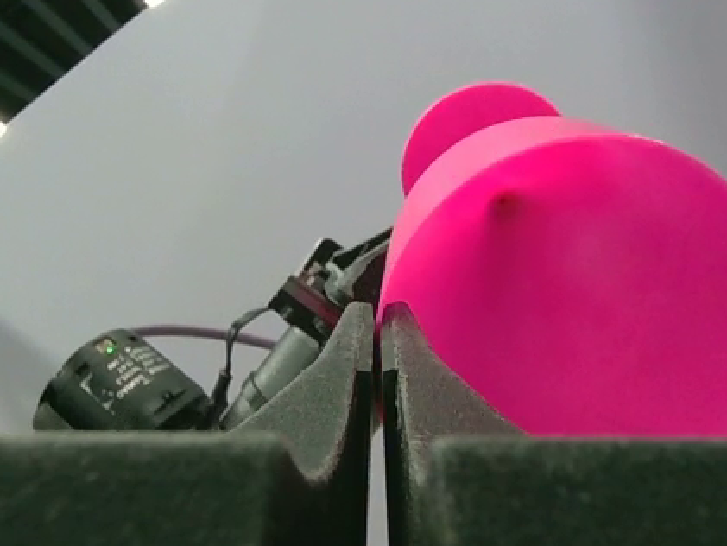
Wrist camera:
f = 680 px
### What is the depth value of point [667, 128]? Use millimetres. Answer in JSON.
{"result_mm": 649}

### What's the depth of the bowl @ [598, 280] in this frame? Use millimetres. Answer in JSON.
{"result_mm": 154}

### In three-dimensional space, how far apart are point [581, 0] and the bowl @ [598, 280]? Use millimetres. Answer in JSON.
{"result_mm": 599}

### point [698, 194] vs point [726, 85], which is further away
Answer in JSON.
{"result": "point [726, 85]"}

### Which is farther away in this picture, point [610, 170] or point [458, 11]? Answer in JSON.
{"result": "point [458, 11]"}

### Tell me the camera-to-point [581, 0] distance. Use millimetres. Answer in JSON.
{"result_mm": 660}

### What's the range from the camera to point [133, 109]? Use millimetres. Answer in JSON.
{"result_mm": 704}

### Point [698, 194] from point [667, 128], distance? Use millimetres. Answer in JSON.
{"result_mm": 572}

